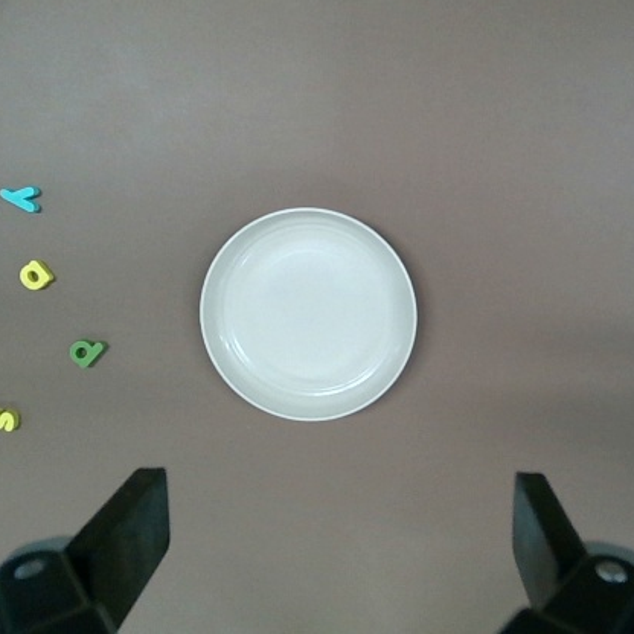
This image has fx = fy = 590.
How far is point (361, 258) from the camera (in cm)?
54.7
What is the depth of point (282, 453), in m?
0.585
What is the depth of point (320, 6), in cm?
52.4
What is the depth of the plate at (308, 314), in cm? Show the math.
Real span ≈ 20.0 cm
Opposite edges: (231, 237), (384, 390)
Apparent span = √((384 − 231)² + (390 − 237)²) = 216 px
Depth = focal length × real span ÷ apparent span = 590 × 20.0 ÷ 216 = 54.6 cm
